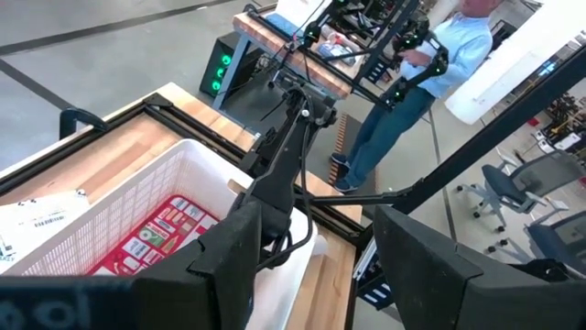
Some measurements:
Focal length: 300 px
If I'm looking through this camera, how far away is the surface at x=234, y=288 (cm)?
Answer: 7.6 cm
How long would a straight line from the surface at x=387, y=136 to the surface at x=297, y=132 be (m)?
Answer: 1.705 m
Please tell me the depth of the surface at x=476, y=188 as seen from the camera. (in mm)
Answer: 3518 mm
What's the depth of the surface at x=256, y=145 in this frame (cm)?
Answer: 91.6 cm
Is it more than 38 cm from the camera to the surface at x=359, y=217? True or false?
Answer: True
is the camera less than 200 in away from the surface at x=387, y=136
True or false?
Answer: True
